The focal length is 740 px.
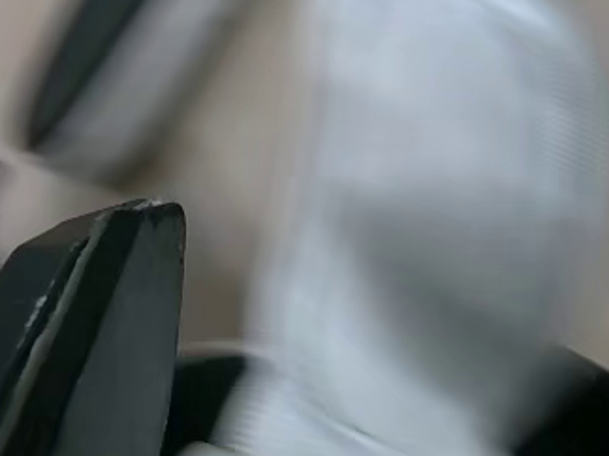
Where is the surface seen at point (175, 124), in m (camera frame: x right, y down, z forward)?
(-0.048, -0.039, 0.276)

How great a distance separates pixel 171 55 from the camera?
26.0 centimetres

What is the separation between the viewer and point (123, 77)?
257mm

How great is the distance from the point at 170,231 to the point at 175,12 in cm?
17.7

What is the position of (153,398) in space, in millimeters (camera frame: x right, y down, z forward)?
(-17, 19, 85)

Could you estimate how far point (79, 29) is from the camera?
288 millimetres

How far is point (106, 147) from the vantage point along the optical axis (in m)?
0.27

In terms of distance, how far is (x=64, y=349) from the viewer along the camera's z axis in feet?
0.21

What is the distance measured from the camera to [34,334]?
65 mm

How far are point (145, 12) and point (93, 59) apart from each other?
0.098ft

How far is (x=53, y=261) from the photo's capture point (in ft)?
0.24

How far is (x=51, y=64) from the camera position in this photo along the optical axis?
29.3 cm

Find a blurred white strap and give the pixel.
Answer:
[450,126]
